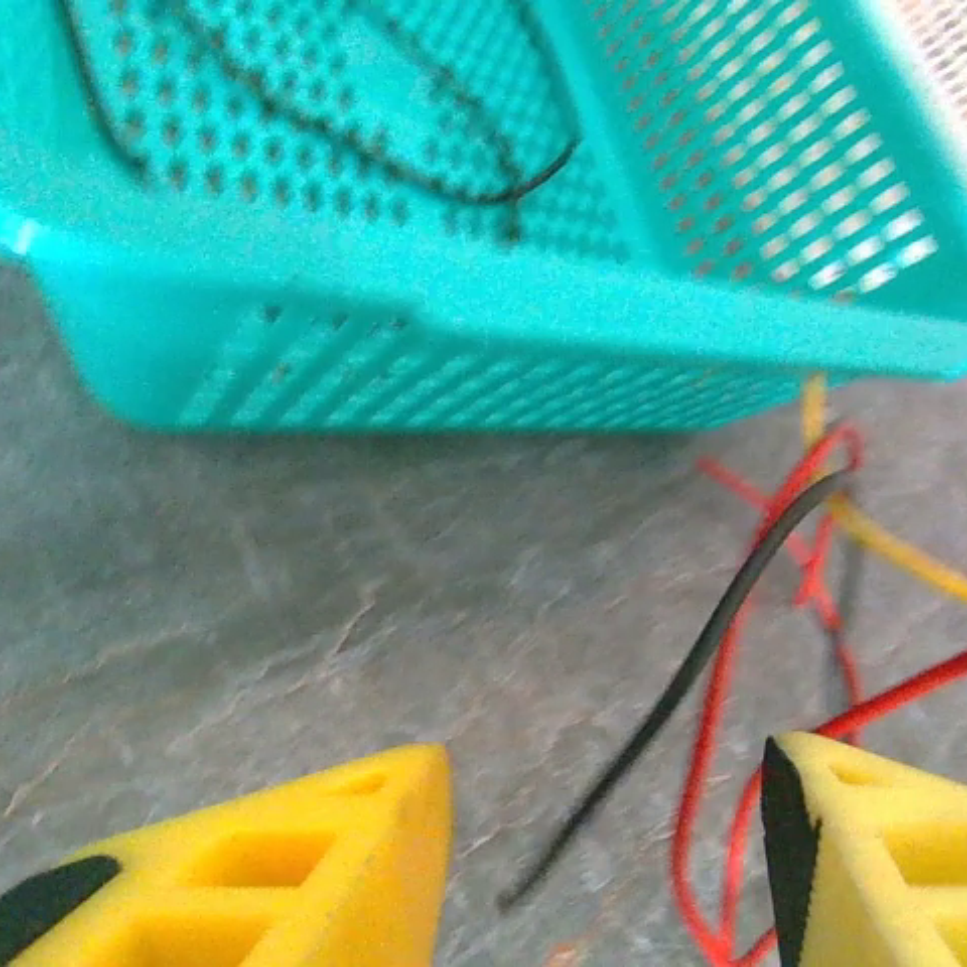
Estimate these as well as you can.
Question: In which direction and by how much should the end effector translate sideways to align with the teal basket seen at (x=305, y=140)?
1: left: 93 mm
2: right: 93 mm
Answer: 1

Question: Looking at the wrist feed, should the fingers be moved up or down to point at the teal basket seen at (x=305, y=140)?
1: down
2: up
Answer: 2

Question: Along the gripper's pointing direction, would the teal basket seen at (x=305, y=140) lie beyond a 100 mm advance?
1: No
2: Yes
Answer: 2

